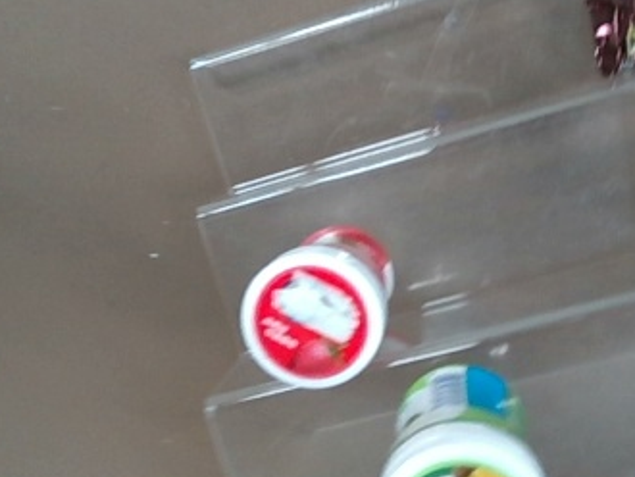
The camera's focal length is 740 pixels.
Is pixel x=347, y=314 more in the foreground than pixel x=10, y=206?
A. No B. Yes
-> B.
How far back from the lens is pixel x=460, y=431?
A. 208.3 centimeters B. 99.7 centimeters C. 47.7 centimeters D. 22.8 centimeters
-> D.
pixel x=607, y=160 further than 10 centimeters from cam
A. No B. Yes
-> B.
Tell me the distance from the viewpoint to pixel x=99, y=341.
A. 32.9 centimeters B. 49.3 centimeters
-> B.
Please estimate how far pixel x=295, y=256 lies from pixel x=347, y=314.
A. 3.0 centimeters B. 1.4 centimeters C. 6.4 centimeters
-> A.
